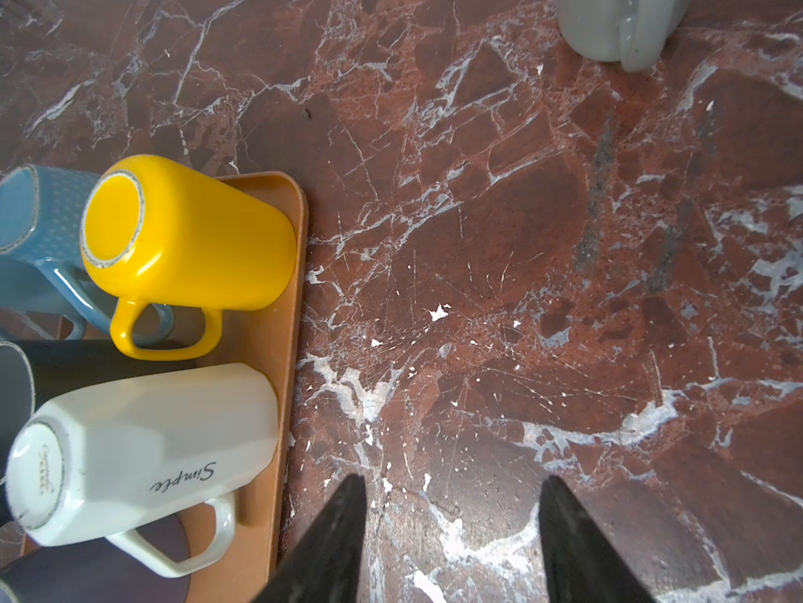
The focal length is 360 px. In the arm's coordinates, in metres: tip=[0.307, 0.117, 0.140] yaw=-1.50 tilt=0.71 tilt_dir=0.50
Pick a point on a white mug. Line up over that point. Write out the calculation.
White mug: pixel (136, 448)
Where the gripper would land: (516, 411)
Offset right in the image ≈ -0.177 m
Offset up in the image ≈ -0.010 m
Image right, in the arm's axes = (cos(yaw), sin(yaw)) = (cos(-1.50), sin(-1.50)) = (0.071, -0.997)
Image up, in the arm's axes = (-sin(yaw), cos(yaw)) = (0.997, 0.071)
Move = offset right * image right + offset up * image up = -0.177 * (0.071, -0.997) + (-0.010) * (0.997, 0.071) = (-0.023, 0.176) m
Goal = tip + move = (0.307, 0.117) + (-0.023, 0.176) = (0.284, 0.293) m
Distance to move = sqrt((-0.023)^2 + 0.176^2) = 0.177 m
Lined up before moving (within 0.02 m)? 0.177 >= 0.02, so no
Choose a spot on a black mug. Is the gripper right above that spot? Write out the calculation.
Black mug: pixel (22, 373)
Where the gripper would land: (516, 411)
Offset right in the image ≈ -0.270 m
Offset up in the image ≈ 0.024 m
Image right, in the arm's axes = (cos(yaw), sin(yaw)) = (cos(-1.50), sin(-1.50)) = (0.071, -0.997)
Image up, in the arm's axes = (-sin(yaw), cos(yaw)) = (0.997, 0.071)
Move = offset right * image right + offset up * image up = -0.270 * (0.071, -0.997) + 0.024 * (0.997, 0.071) = (0.005, 0.271) m
Goal = tip + move = (0.307, 0.117) + (0.005, 0.271) = (0.312, 0.388) m
Distance to move = sqrt(0.005^2 + 0.271^2) = 0.271 m
Lined up (within 0.02 m)? 0.271 >= 0.02, so no
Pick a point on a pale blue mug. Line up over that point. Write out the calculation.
Pale blue mug: pixel (36, 202)
Where the gripper would land: (516, 411)
Offset right in the image ≈ -0.260 m
Offset up in the image ≈ 0.117 m
Image right, in the arm's axes = (cos(yaw), sin(yaw)) = (cos(-1.50), sin(-1.50)) = (0.071, -0.997)
Image up, in the arm's axes = (-sin(yaw), cos(yaw)) = (0.997, 0.071)
Move = offset right * image right + offset up * image up = -0.260 * (0.071, -0.997) + 0.117 * (0.997, 0.071) = (0.098, 0.268) m
Goal = tip + move = (0.307, 0.117) + (0.098, 0.268) = (0.405, 0.385) m
Distance to move = sqrt(0.098^2 + 0.268^2) = 0.285 m
Lined up before moving (within 0.02 m)? 0.285 >= 0.02, so no
